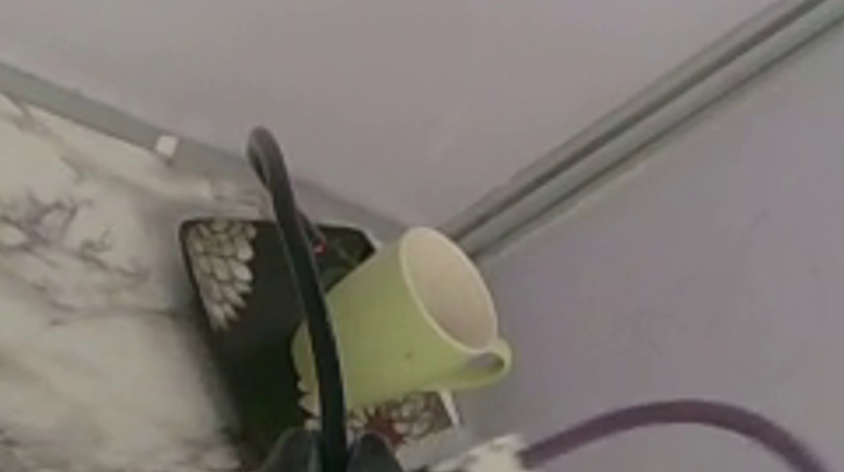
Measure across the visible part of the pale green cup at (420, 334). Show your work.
True span ≈ 8.9 cm
Edge pixels: (402, 239), (431, 390)
Apparent span = √((431 − 402)² + (390 − 239)²) = 154 px
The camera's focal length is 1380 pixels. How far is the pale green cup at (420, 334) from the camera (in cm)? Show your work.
Distance = focal length × true span ÷ apparent span = 1380 × 8.9 ÷ 154 = 79.8 cm
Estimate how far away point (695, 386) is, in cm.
93.0
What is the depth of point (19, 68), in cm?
80.2
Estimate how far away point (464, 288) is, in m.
0.814
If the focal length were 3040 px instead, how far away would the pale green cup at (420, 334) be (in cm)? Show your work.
Distance = focal length × true span ÷ apparent span = 3040 × 8.9 ÷ 154 = 175.7 cm
